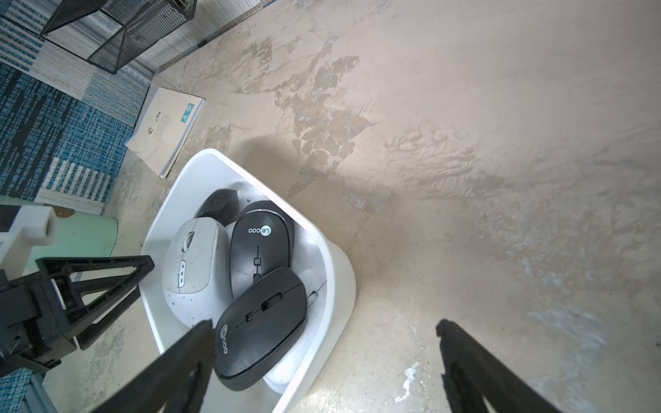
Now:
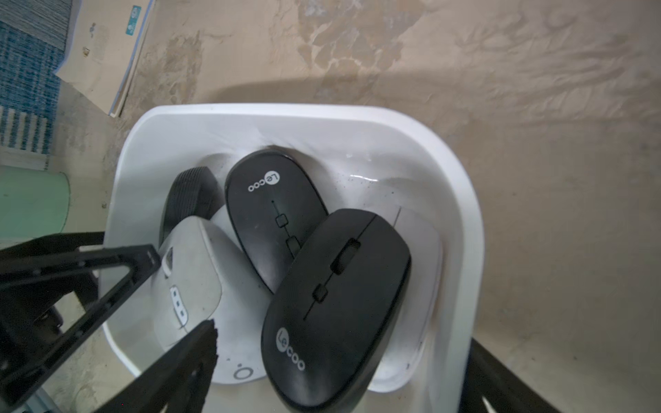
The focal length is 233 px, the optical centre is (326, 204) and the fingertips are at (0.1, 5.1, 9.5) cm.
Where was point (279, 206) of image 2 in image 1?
[260, 251]
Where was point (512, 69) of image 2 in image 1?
[414, 163]
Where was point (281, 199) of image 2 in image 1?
[263, 247]
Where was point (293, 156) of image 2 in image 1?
[285, 218]
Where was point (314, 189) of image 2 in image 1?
[288, 246]
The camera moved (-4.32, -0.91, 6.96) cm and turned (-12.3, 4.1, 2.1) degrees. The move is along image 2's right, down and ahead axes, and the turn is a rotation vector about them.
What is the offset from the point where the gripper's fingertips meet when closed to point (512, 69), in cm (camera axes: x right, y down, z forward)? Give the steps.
In image 1: (414, 163)
Lens distortion: small
Without the rotation = (414, 163) rotated by (12.3, -4.1, -2.1) degrees = (398, 107)
Parallax in x = 398 − 512 = -114 px
Pixels from centre = 398 − 326 = 72 px
Depth = (focal length × move right − pixels from centre × move ahead) ÷ parallax = (233 × (-4.32) − 72 × 6.96) ÷ (-114) = (-1006.56 − 501.12) ÷ (-114) = -1507.68 ÷ (-114) = 13.2 cm
Right of the camera ≈ 10.6 cm
Down from the camera ≈ -7.2 cm
Offset = (right, down, depth) − fingertips = (10.6, -7.2, 13.2) − (0.1, 5.1, 9.5) = (10.5, -12.3, 3.7) cm
Between the fingers? no
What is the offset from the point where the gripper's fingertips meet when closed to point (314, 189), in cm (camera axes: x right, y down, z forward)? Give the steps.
In image 1: (288, 246)
Lens distortion: small
Without the rotation = (288, 246) rotated by (12.3, -4.1, -2.1) degrees = (272, 197)
Parallax in x = 272 − 314 = -42 px
Pixels from centre = 272 − 326 = -54 px
Depth = (focal length × move right − pixels from centre × move ahead) ÷ parallax = (233 × (-4.32) − (-54) × 6.96) ÷ (-42) = (-1006.56 − (-375.84)) ÷ (-42) = -630.72 ÷ (-42) = 15.0 cm
Right of the camera = (x − centre x) × depth ÷ focal length = (314 − 326) × 15.0 ÷ 233 = -0.8 cm
Down from the camera = (y − centre y) × depth ÷ focal length = (189 − 204) × 15.0 ÷ 233 = -1.0 cm
Offset = (right, down, depth) − fingertips = (-0.8, -1.0, 15.0) − (0.1, 5.1, 9.5) = (-0.9, -6.1, 5.5) cm
Between the fingers? no
